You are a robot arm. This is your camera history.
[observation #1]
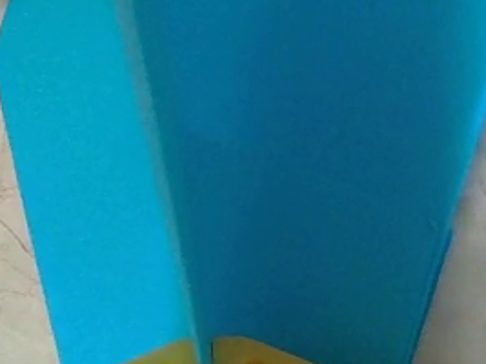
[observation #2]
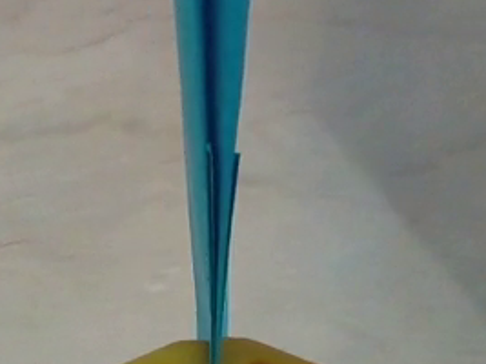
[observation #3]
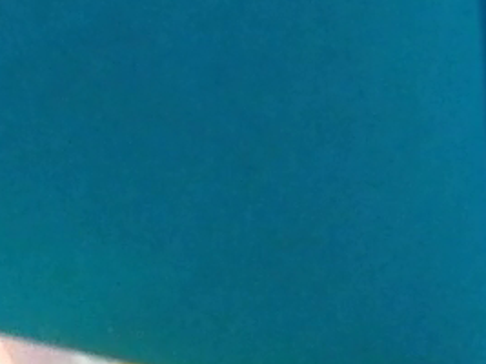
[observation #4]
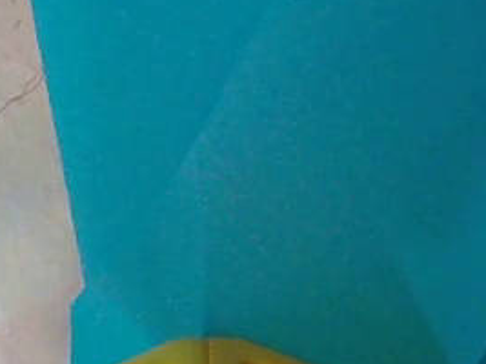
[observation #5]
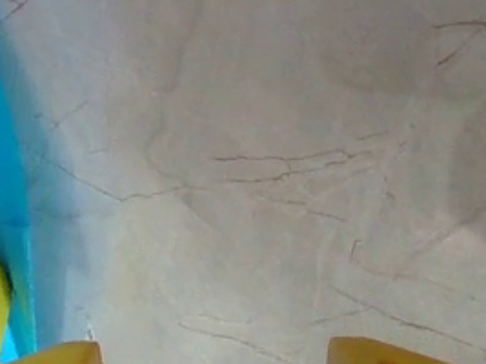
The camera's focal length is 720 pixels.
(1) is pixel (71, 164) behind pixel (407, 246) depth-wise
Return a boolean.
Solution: True
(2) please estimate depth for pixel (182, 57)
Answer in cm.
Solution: About 13.2 centimeters.
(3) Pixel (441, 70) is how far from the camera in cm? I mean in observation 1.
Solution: About 8.7 centimeters.
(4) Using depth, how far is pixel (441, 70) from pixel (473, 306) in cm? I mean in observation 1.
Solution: About 2.8 centimeters.
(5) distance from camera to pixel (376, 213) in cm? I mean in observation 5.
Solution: About 11.7 centimeters.
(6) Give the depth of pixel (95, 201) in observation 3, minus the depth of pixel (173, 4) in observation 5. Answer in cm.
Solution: -7.5 centimeters.
